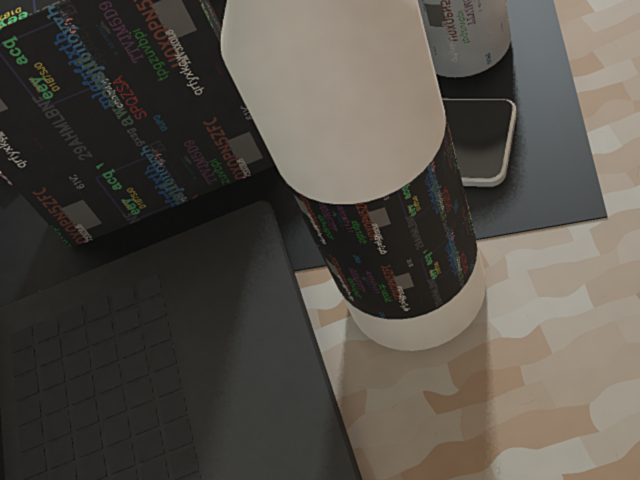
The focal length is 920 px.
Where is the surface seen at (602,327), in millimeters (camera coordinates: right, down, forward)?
(164, 51, 537)

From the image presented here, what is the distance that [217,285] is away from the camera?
0.613 metres

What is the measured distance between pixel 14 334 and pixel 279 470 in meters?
0.226

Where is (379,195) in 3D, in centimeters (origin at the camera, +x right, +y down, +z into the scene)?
(2.8, -2.1, 43.3)

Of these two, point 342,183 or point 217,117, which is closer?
point 342,183

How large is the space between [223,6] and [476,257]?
373 mm

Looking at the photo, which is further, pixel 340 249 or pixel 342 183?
pixel 340 249

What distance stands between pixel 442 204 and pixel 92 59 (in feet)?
0.783

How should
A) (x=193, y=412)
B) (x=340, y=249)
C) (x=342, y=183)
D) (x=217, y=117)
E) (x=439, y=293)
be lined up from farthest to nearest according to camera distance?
(x=217, y=117), (x=193, y=412), (x=439, y=293), (x=340, y=249), (x=342, y=183)

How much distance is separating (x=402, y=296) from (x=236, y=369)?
127 millimetres

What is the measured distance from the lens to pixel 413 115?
0.409m

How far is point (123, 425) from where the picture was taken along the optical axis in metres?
0.572

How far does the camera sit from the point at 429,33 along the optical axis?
0.638 meters

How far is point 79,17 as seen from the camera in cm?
53.4

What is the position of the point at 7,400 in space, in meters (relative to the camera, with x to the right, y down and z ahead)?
(-0.206, 0.106, 0.608)

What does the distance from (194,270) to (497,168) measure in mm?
214

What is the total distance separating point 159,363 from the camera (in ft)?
1.935

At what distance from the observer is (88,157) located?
2.031ft

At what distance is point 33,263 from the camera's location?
686mm

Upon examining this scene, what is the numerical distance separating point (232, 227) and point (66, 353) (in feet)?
0.457

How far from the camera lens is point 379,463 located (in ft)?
1.733

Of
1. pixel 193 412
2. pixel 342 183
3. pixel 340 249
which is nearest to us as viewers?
pixel 342 183

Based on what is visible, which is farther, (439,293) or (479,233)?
(479,233)
